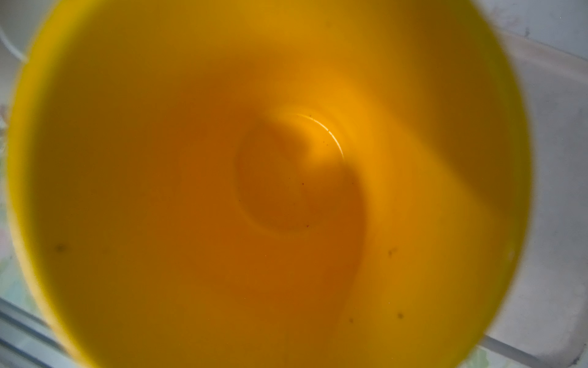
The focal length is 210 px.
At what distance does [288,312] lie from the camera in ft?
0.196

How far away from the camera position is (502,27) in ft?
0.668

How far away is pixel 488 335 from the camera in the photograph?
0.688ft

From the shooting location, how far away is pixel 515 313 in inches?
8.19

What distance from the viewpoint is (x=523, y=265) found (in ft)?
0.680

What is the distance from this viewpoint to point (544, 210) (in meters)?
0.203

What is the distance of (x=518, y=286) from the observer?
207mm

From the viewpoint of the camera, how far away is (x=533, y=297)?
0.207m

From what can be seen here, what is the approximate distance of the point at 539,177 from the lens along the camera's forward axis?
20.3cm
